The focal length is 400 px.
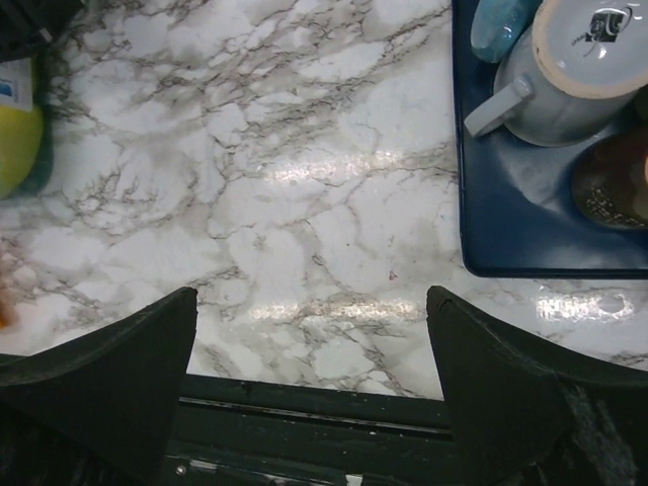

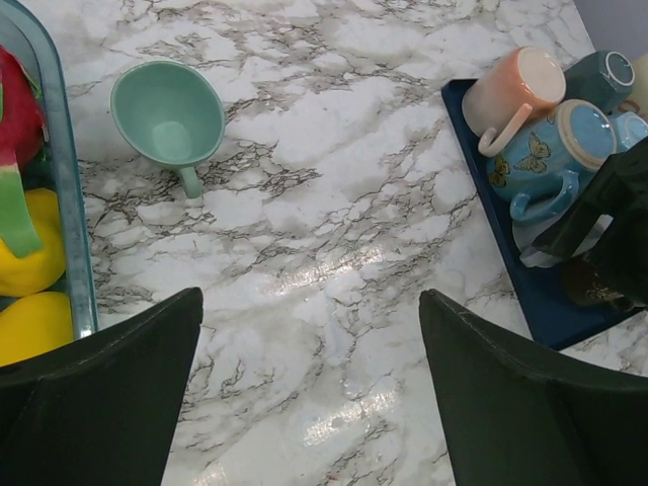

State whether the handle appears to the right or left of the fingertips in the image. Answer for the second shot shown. Right.
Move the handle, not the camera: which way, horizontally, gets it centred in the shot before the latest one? Left.
